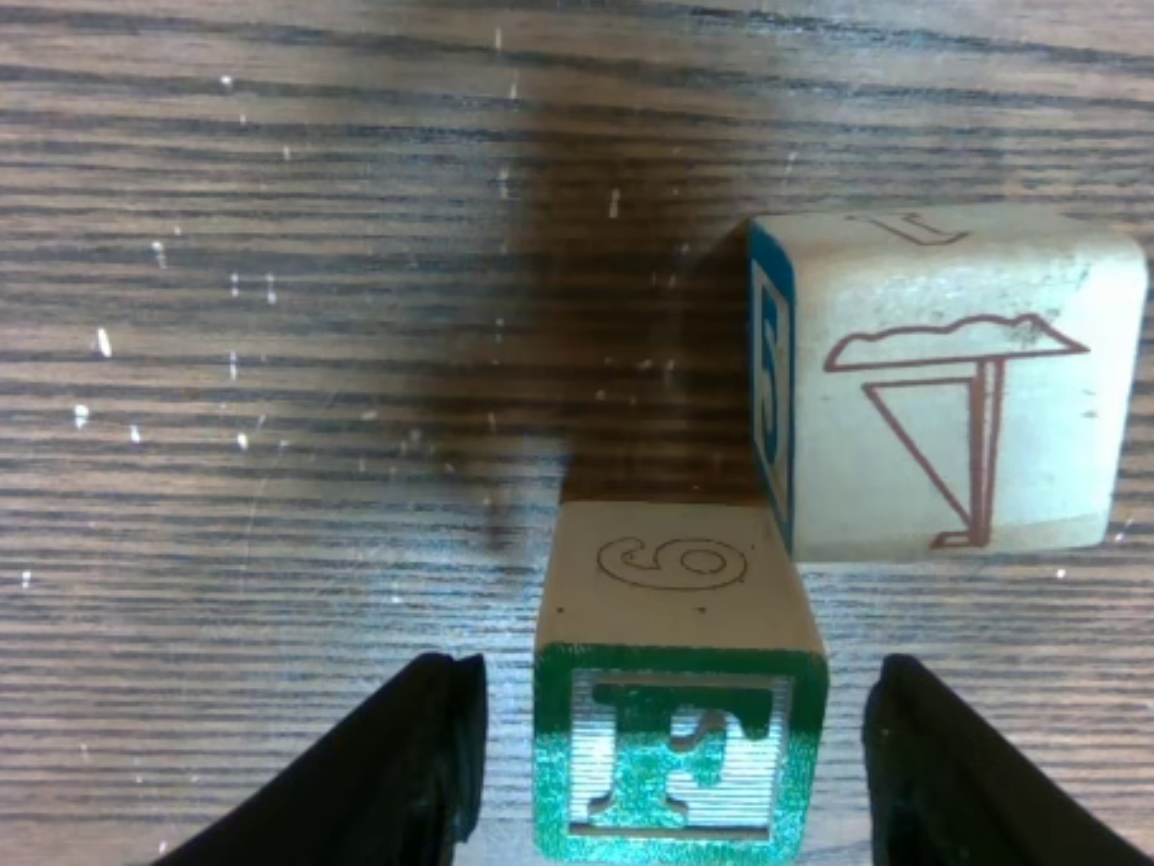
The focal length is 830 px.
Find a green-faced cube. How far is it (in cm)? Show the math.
Location: (682, 652)
Endpoints: (534, 679), (825, 687)
Apparent size = √((825 − 534)² + (687 − 679)²) = 291 px
Real size ≈ 2.9 cm
Distance from the camera = focal length × real size ÷ apparent size = 830 × 2.9 ÷ 291 = 8.3 cm
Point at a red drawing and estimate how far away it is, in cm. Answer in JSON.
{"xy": [985, 343], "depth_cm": 7.1}
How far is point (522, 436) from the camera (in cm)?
10.6
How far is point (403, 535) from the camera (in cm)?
11.1
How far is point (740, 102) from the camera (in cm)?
9.2
